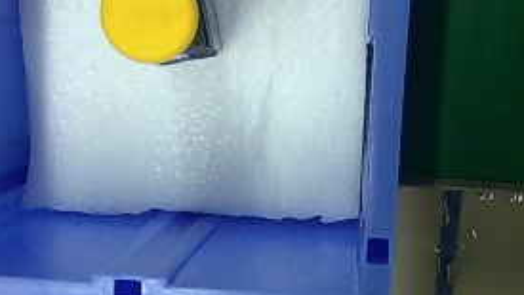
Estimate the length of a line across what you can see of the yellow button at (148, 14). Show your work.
Real size ≈ 3.8 cm
Edge pixels: (101, 14), (199, 14)
Size in pixels = 199 - 101 = 98 px
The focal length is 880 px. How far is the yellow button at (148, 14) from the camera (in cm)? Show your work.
Distance = focal length × real size / size in pixels = 880 × 3.8 / 98 = 34.1 cm
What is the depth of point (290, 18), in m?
0.42
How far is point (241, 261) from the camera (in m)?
0.37
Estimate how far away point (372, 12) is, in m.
0.32
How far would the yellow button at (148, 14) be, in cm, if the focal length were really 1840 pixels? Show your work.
Distance = focal length × real size / size in pixels = 1840 × 3.8 / 98 = 71.3 cm
